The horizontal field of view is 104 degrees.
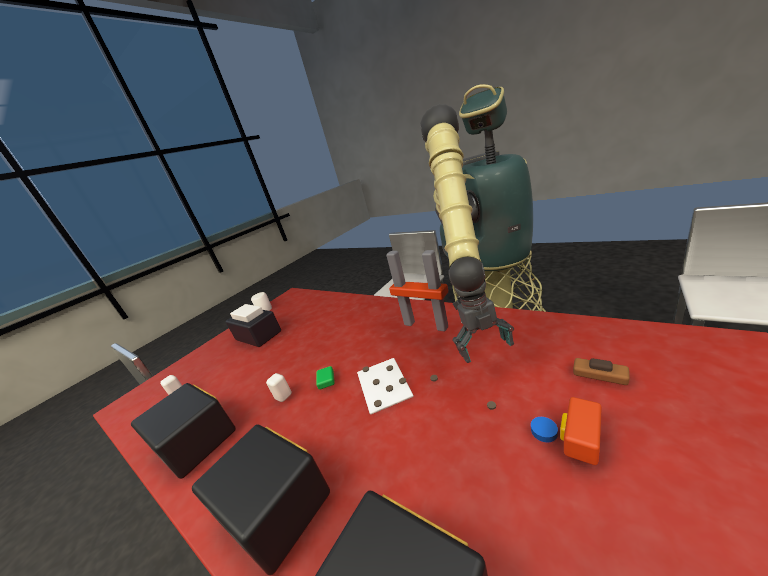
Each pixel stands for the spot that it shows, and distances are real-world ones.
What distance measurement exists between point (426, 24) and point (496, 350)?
5.625m

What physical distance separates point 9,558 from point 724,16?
284.08 inches

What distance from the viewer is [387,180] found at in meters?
6.321

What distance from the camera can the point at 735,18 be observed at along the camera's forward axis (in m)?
3.123

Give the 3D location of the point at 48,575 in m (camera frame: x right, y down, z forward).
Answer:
(-1.618, 1.387, 1.436)

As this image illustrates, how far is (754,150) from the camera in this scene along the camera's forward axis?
3.476 meters

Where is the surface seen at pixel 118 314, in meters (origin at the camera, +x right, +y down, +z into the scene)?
(-3.040, 0.303, 3.408)

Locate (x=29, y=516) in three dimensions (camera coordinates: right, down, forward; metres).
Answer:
(-2.112, 1.361, 1.774)

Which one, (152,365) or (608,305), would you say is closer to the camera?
(608,305)

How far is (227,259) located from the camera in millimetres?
4361

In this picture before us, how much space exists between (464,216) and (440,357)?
1.652ft

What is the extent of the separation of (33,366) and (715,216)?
17.415 feet

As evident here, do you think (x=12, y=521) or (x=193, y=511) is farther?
(x=12, y=521)

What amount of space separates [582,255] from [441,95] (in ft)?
12.085

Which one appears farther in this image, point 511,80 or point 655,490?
point 511,80

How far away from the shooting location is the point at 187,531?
702 mm

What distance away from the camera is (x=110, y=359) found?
3.375 meters

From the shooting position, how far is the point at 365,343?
1.205 m

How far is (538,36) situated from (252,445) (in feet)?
18.151

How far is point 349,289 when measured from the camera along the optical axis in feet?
11.796

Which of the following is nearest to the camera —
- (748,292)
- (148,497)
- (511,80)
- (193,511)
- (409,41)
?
(193,511)

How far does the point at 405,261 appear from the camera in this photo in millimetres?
2364

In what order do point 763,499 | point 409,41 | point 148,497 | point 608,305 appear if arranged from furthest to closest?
1. point 409,41
2. point 608,305
3. point 148,497
4. point 763,499
